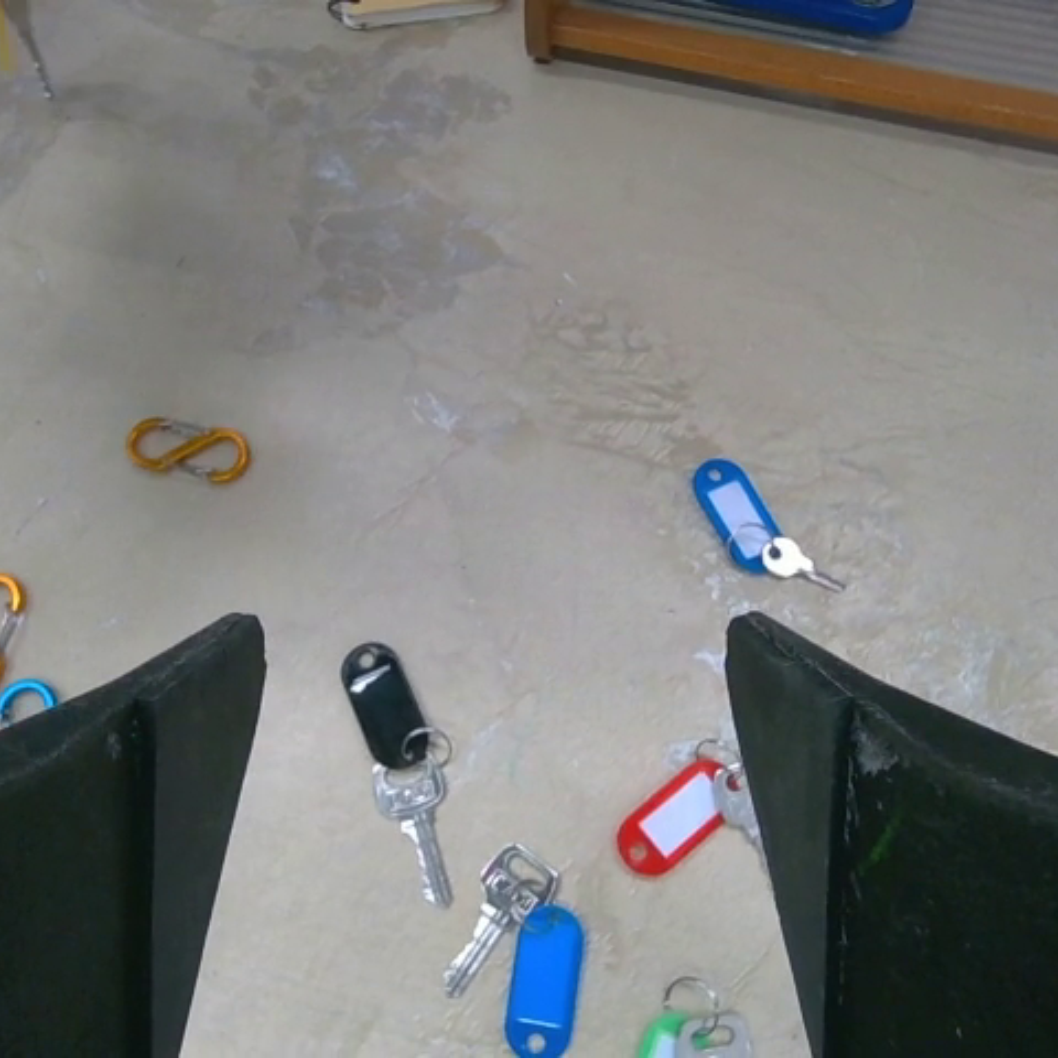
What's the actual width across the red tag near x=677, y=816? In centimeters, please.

2.1 cm.

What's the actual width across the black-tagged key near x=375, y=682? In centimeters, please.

2.2 cm.

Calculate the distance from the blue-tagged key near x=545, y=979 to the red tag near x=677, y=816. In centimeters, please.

6.9 cm.

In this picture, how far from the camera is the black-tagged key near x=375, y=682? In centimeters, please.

31.9 cm.

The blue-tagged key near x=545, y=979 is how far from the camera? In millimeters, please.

284 mm.

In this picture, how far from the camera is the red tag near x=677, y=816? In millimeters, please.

299 mm.

